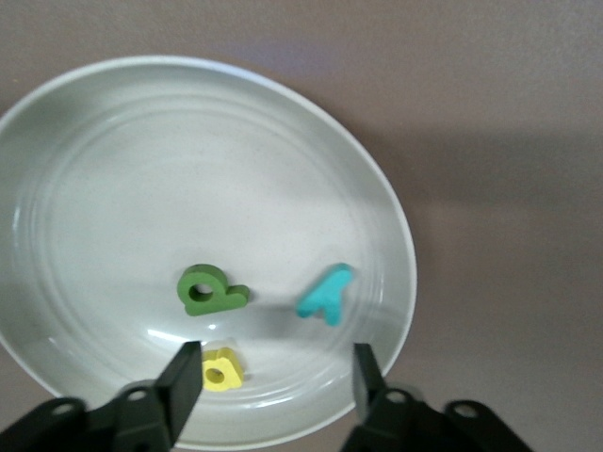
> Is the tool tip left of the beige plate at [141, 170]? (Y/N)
N.
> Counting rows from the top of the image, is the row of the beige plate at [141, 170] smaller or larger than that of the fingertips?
Smaller.
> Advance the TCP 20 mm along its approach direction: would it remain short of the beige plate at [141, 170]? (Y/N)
N.
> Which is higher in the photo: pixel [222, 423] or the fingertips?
The fingertips.
